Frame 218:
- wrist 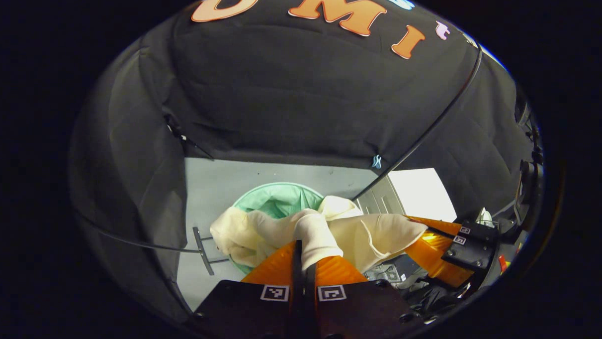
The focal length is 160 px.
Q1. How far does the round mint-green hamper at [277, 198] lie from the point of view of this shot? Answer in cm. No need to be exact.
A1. It's roughly 62 cm from the lens.

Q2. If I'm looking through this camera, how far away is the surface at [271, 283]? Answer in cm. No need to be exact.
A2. The depth is 7 cm.

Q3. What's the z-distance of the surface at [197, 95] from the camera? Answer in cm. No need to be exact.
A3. About 59 cm from the camera.

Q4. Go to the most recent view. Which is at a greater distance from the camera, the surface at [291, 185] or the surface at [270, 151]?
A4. That's the surface at [270, 151].

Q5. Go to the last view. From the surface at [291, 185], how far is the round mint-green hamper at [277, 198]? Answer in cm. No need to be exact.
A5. Around 10 cm, point to point.

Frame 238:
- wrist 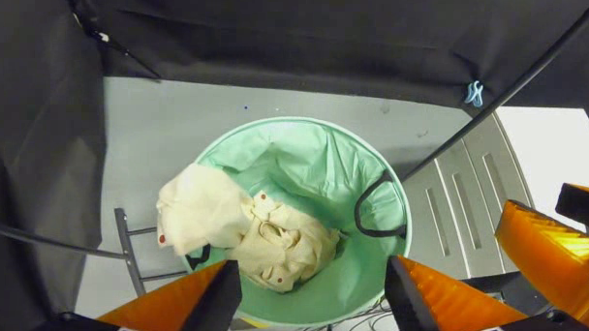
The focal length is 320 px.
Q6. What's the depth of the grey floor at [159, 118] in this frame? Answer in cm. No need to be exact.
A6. It's about 105 cm away.

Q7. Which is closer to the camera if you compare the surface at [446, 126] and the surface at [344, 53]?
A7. The nearer one is the surface at [344, 53].

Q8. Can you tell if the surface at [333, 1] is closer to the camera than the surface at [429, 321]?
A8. no

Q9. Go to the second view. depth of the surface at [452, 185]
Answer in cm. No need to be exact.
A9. That's 73 cm.

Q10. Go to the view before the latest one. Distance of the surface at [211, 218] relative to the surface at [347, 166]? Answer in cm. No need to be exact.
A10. Roughly 116 cm.

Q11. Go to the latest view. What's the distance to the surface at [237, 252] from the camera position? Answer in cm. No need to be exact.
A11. Roughly 75 cm.

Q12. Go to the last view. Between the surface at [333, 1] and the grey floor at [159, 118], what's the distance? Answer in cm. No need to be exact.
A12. Best guess: 75 cm.

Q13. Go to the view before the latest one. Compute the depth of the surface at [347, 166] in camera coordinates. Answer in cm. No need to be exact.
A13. About 136 cm from the camera.

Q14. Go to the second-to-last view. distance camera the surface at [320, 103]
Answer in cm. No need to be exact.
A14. It's roughly 73 cm from the lens.

